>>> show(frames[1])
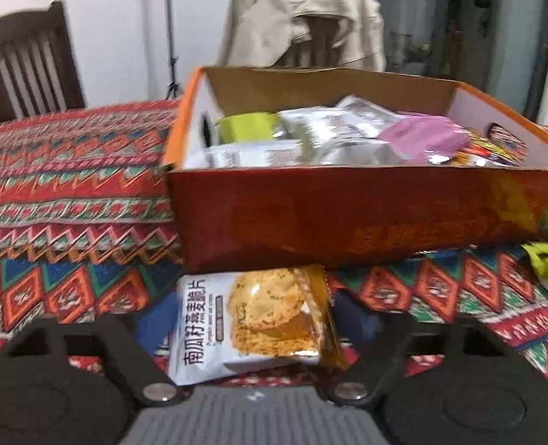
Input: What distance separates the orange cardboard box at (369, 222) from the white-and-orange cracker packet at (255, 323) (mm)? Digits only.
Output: 76
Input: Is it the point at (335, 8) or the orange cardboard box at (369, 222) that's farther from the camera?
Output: point at (335, 8)
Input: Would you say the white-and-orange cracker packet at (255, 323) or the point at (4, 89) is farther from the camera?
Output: point at (4, 89)
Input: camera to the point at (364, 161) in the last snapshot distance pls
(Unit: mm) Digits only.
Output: 199
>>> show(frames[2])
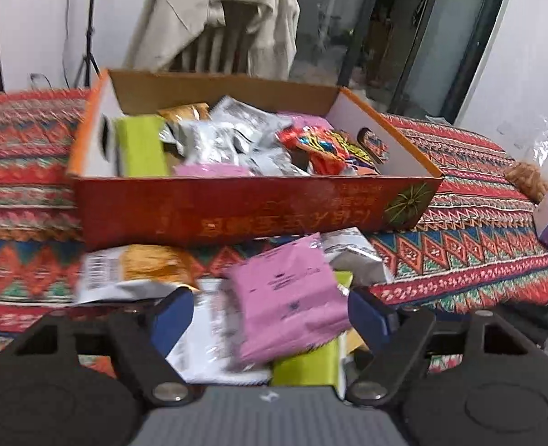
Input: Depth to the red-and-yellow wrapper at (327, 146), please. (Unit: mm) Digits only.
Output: 386
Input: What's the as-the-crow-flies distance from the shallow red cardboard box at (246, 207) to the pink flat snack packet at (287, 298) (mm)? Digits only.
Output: 80
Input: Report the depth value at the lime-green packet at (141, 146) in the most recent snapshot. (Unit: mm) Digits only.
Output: 289
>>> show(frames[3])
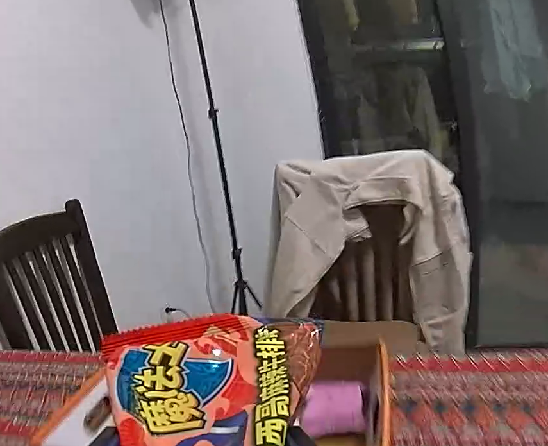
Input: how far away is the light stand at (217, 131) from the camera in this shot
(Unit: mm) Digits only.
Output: 1817
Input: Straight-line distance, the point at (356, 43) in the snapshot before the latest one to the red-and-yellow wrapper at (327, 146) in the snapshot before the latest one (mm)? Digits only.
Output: 1872
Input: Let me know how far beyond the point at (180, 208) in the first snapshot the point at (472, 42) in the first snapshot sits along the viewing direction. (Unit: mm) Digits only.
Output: 2489
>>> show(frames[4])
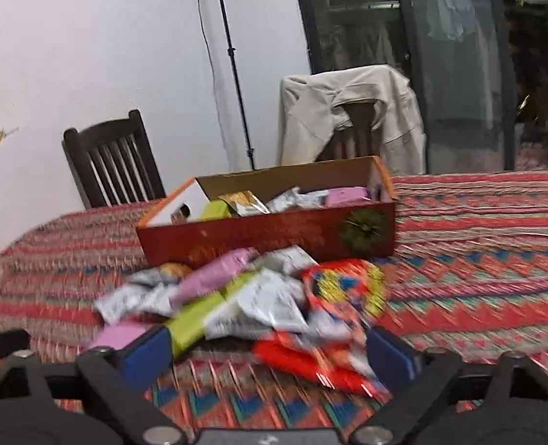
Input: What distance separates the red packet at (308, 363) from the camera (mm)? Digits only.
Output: 251
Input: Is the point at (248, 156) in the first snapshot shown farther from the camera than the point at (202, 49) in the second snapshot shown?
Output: no
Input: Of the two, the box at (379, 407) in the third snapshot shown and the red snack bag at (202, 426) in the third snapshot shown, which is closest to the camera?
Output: red snack bag
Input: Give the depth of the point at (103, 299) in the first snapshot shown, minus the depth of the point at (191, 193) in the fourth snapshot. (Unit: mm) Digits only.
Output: -454
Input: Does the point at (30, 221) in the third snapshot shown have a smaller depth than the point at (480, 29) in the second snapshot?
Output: yes
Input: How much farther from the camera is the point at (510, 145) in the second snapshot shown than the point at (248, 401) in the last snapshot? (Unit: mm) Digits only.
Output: 1870
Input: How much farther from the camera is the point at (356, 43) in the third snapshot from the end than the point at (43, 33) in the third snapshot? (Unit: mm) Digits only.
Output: 699
